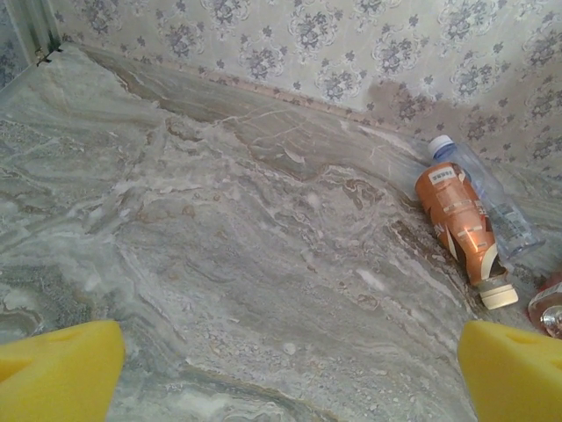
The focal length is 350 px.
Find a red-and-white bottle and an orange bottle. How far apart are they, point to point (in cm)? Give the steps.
Red-and-white bottle: pixel (545, 307), depth ≈ 35.1 cm
Orange bottle: pixel (450, 200), depth ≈ 37.9 cm
Gap in the image plane ≈ 14.1 cm
Depth gap = 37.9 − 35.1 = 2.8 cm
Total distance = √(gap in the image plane² + depth gap²) = √(14.1² + 2.8²) = 14.4 cm
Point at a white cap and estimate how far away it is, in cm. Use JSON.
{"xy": [443, 140], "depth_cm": 46.4}
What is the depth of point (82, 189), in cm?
34.2
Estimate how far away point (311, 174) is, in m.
0.43
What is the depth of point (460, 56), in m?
0.45
